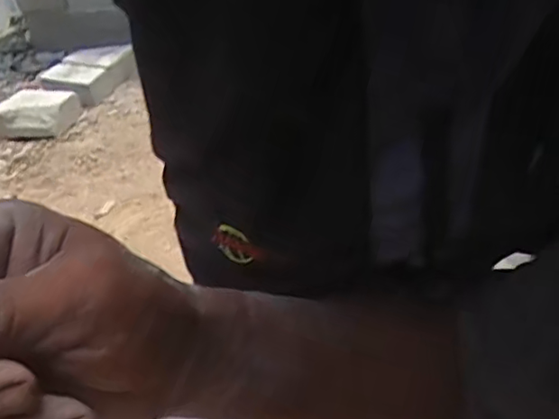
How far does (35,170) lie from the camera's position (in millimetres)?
1360

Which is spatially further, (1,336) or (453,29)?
(453,29)

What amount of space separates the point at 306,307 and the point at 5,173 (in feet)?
4.023

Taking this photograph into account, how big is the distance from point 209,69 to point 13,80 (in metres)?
1.716

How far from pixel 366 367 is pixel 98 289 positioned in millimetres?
157

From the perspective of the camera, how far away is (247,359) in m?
0.258

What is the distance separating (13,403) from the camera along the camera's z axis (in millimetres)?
172

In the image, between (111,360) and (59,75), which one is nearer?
(111,360)

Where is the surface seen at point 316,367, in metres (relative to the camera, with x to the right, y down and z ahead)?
(0.017, 0.074, 0.286)

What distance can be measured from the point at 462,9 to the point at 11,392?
0.175m

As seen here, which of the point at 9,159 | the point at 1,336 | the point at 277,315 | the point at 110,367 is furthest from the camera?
the point at 9,159

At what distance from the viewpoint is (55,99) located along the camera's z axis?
147.3 cm

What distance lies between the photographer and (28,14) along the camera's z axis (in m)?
1.836

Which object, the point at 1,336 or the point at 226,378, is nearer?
the point at 1,336

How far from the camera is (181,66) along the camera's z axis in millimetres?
279

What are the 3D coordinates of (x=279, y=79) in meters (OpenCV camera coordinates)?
(0.000, -0.057, 0.269)

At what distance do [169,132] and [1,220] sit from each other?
142 millimetres

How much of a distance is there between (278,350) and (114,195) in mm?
1023

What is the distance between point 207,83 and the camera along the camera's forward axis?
0.281 m

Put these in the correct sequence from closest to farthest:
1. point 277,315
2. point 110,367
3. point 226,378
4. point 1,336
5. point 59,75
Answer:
point 1,336, point 110,367, point 226,378, point 277,315, point 59,75

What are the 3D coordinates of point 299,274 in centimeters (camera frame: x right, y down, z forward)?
(1.1, 3.8, 35.4)

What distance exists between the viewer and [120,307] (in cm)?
19.3

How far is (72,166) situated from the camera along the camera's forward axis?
137.0 cm
